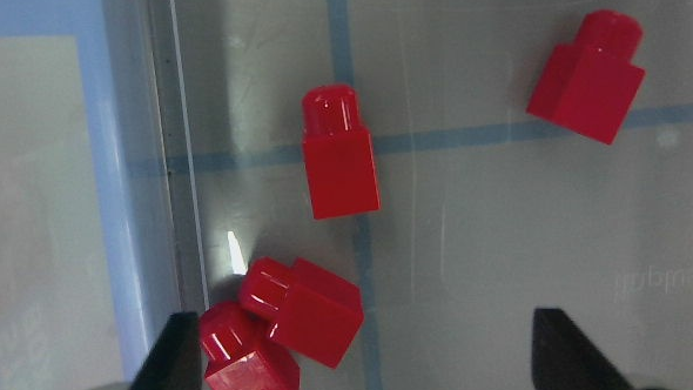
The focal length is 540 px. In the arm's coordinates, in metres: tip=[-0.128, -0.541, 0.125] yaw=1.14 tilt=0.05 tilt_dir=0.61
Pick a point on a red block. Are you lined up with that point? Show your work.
Red block: at (587, 88)
Spot straight below the gripper: (335, 204)
Error right in the picture: about 0.111 m
Error up in the picture: about 0.060 m
Picture right, in the arm's axes = (cos(yaw), sin(yaw)) = (cos(1.14), sin(1.14)) = (0.418, 0.909)
Picture up, in the arm's axes = (-sin(yaw), cos(yaw)) = (-0.909, 0.418)
Move = error right * picture right + error up * picture up = 0.111 * (0.418, 0.909) + 0.060 * (-0.909, 0.418) = (-0.008, 0.126) m
New position = tip + move = (-0.128, -0.541) + (-0.008, 0.126) = (-0.136, -0.415) m
Distance to move = sqrt((-0.008)^2 + 0.126^2) = 0.126 m
Lined up (within 0.02 m)? 0.126 >= 0.02, so no
